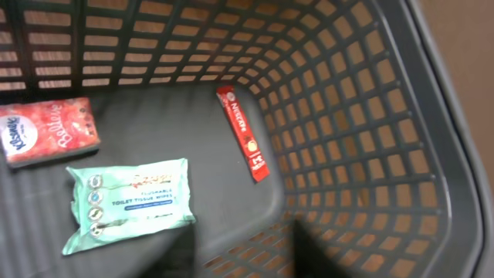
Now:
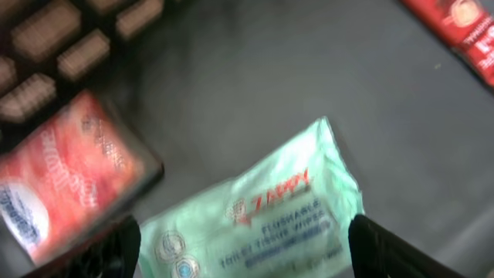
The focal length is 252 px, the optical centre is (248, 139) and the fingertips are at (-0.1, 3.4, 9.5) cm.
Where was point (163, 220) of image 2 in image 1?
[97, 169]
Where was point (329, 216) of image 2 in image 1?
[174, 198]
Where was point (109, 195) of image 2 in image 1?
[74, 145]
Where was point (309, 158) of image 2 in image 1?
[173, 172]
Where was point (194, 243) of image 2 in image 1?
[106, 186]
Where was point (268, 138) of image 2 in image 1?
[158, 157]
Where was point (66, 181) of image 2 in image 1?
[57, 129]
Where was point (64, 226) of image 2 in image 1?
[40, 149]
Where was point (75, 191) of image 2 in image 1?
[58, 136]
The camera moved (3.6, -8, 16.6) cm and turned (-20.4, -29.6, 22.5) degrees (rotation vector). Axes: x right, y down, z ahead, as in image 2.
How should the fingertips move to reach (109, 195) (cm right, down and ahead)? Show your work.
Match in image 1: (74, 145)
Lens distortion: small
Without the rotation = (74, 145) rotated by (20.4, 29.6, -22.5) degrees = (219, 94)
Parallax in x = 219 - 109 = 110 px
Pixels from centre = 219 - 248 = -29 px
Depth = (focal length * move right - pixels from centre * move ahead) / parallax = (252 * 3.6 - (-29) * 16.6) / 110 = (907.2 - (-481.4)) / 110 = 1388.6 / 110 = 12.6 cm
Right of the camera = (x - centre x) * depth / focal length = (109 - 248) * 12.6 / 252 = -6.9 cm
Down from the camera = (y - centre y) * depth / focal length = (195 - 139) * 12.6 / 252 = 2.8 cm
Offset = (right, down, depth) - fingertips = (-6.9, 2.8, 12.6) - (-0.1, 3.4, 9.5) = (-6.8, -0.6, 3.1) cm
If I closed now, would that point be between the fingertips? no
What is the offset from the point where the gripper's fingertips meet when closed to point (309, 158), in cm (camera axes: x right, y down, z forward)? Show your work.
Match in image 1: (173, 172)
Lens distortion: small
Without the rotation = (173, 172) rotated by (20.4, 29.6, -22.5) degrees = (304, 82)
Parallax in y = 82 - 158 = -76 px
Pixels from centre = 82 - 139 = -57 px
Depth = (focal length * move down - pixels from centre * move ahead) / parallax = (252 * (-8) - (-57) * 16.6) / (-76) = (-2016 - (-946.2)) / (-76) = -1069.8 / (-76) = 14.1 cm
Right of the camera = (x - centre x) * depth / focal length = (309 - 248) * 14.1 / 252 = 3.4 cm
Down from the camera = (y - centre y) * depth / focal length = (158 - 139) * 14.1 / 252 = 1.1 cm
Offset = (right, down, depth) - fingertips = (3.4, 1.1, 14.1) - (-0.1, 3.4, 9.5) = (3.5, -2.3, 4.6) cm
If I closed now, would that point be between the fingertips? no
